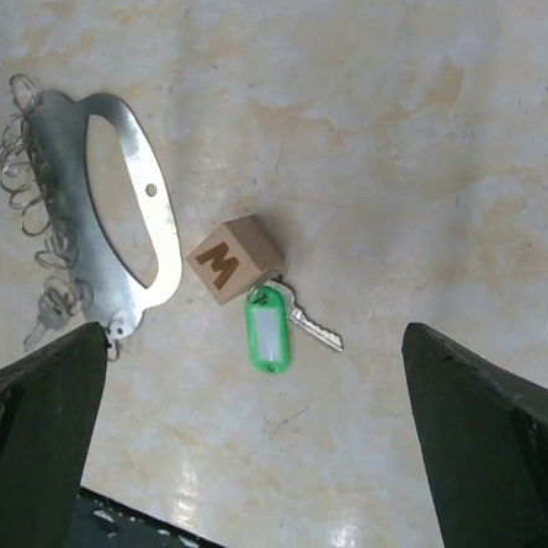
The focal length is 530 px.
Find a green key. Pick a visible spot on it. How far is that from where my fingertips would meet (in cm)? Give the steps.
Where the fingertips would meet: at (254, 329), depth ≈ 14.9 cm
Green key: at (266, 304), depth ≈ 27.7 cm
Forward = object depth − fingertip depth = 27.7 − 14.9 = 12.8 cm
Right of the fingertips ≈ 0.3 cm
Down from the fingertips ≈ 0.5 cm
Total distance = √(forward² + right² + down²) = √(12.8² + 0.3² + 0.5²) = 12.8 cm
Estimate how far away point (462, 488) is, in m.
0.10
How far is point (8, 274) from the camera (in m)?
0.35
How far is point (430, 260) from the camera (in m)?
0.25
